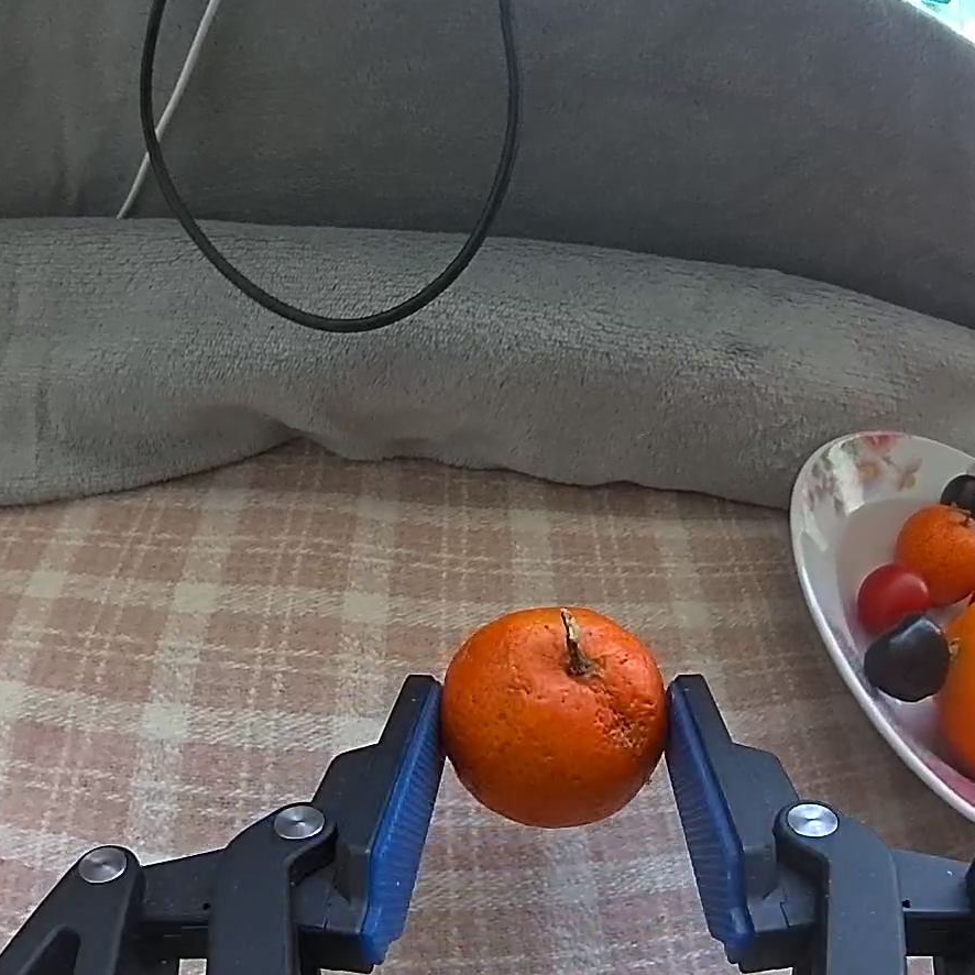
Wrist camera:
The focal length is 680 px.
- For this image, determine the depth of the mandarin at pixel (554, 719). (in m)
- The mandarin at pixel (554, 719) lies at roughly 0.103 m from the camera.
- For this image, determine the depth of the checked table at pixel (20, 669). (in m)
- The checked table at pixel (20, 669) lies at roughly 0.134 m from the camera.
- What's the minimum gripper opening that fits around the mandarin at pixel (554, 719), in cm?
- From the image, the width of the mandarin at pixel (554, 719) is estimated at 3.8 cm.
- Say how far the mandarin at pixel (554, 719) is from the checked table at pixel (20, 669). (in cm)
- The mandarin at pixel (554, 719) and the checked table at pixel (20, 669) are 14.5 cm apart.
